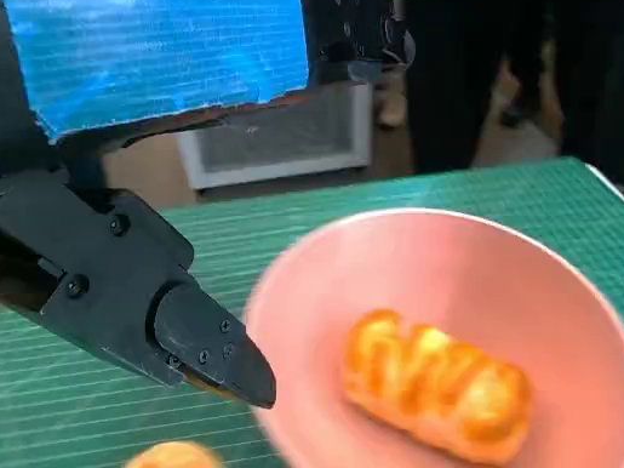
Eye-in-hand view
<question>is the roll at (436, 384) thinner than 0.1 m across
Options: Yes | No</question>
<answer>Yes</answer>
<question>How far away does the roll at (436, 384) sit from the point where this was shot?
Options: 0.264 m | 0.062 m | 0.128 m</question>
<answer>0.264 m</answer>
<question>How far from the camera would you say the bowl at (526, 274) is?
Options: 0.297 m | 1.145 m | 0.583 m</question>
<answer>0.297 m</answer>
